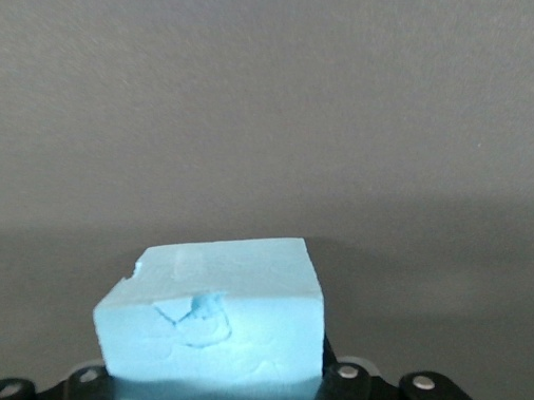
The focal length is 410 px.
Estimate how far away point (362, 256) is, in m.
0.169
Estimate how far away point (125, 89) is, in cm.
16.1
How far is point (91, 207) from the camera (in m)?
0.168
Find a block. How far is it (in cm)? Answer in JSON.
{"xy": [212, 331], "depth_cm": 11.2}
